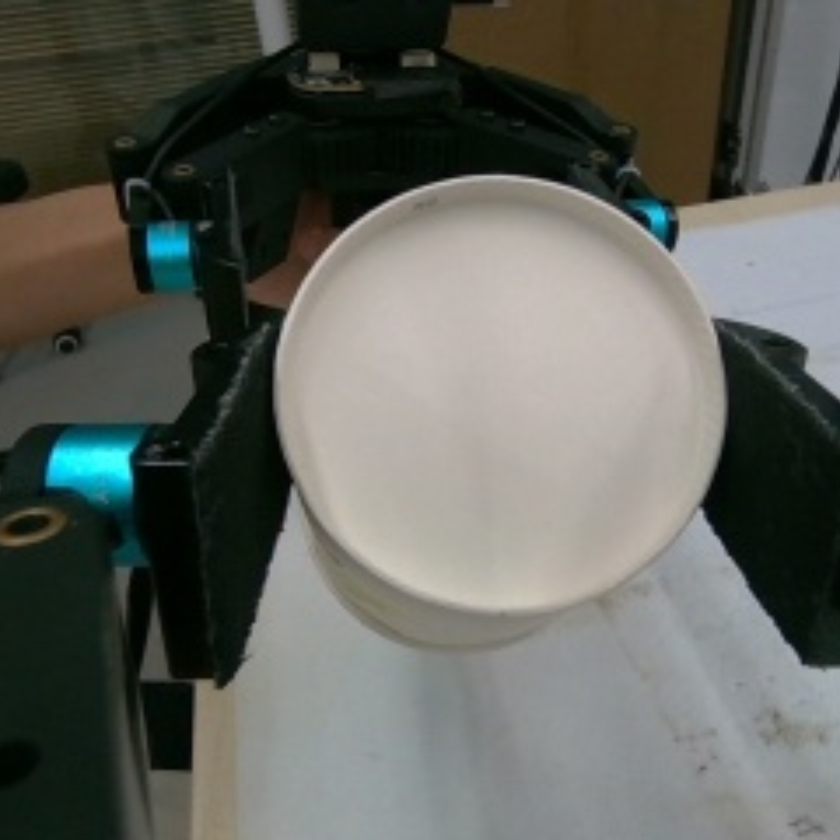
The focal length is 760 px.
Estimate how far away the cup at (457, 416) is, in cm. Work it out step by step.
Physical size ≈ 5.7 cm
Edge pixels: (301, 498), (695, 294)
Apparent size = √((695 - 301)² + (498 - 294)²) = 444 px
Distance from the camera = focal length × physical size / apparent size = 760 × 5.7 / 444 = 9.8 cm
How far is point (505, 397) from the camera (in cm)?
9.6
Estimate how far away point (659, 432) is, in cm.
9.5
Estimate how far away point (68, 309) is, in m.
0.336
